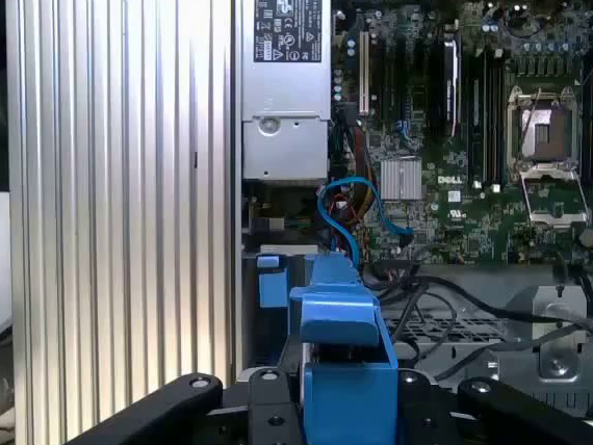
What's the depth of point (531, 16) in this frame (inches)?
17.3
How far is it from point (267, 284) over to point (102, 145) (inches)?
11.2
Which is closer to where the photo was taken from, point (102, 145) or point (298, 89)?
point (298, 89)
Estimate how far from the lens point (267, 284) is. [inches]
12.5
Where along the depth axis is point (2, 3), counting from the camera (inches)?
19.6
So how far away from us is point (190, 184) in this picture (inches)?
18.5
